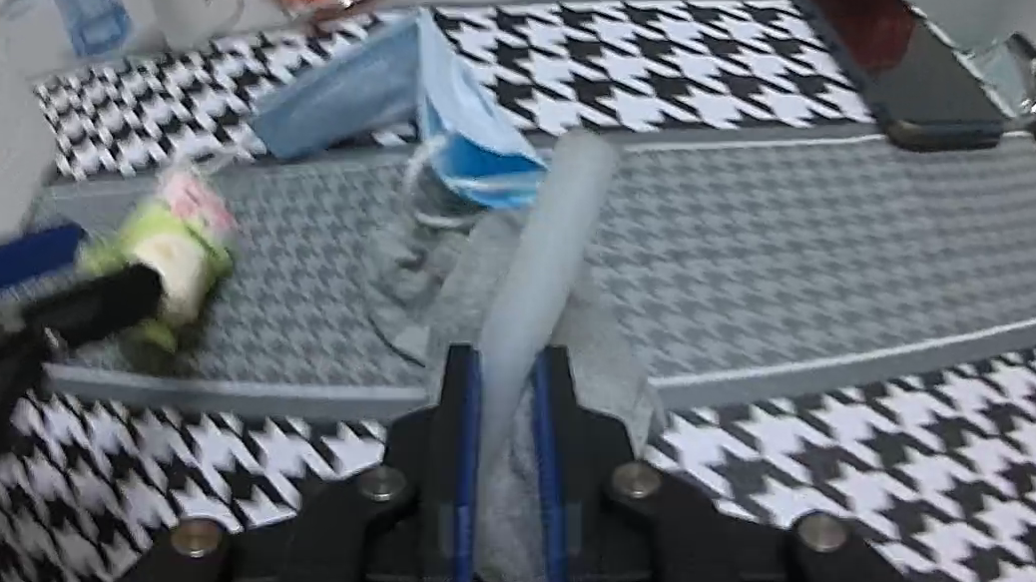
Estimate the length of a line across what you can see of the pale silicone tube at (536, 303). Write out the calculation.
Actual size ≈ 1.4 cm
Edge pixels: (500, 289), (561, 314)
Size in the image = √((561 − 500)² + (314 − 289)²) = 66 px
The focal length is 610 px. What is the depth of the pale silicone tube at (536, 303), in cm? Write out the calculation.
Depth = focal length × actual size / size in the image = 610 × 1.4 / 66 = 12.9 cm
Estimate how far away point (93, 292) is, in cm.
13.4
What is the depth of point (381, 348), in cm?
19.2
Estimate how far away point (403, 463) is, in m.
0.09
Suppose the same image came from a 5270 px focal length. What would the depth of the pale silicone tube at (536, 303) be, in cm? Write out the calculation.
Depth = focal length × actual size / size in the image = 5270 × 1.4 / 66 = 111.8 cm
